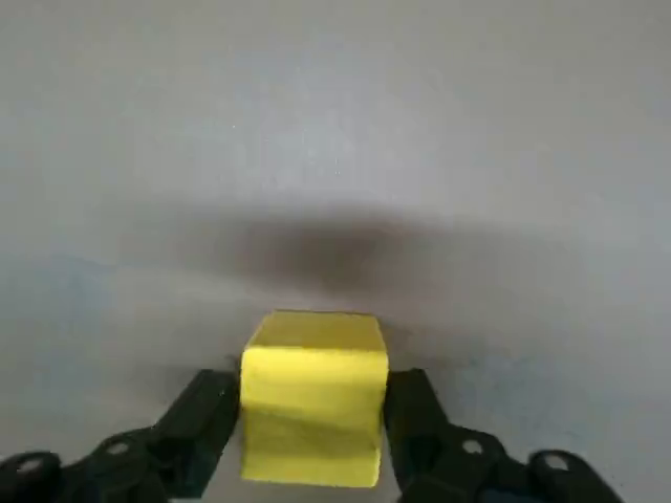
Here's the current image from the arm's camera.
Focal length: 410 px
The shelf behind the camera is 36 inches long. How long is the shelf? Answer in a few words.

36 inches

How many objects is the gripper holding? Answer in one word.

One

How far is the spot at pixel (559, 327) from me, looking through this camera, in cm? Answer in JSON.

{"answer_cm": 18.3}

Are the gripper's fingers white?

No, they're black.

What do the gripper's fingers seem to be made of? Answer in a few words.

Probably hard plastic.

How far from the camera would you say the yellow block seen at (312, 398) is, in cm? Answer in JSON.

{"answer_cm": 13.3}

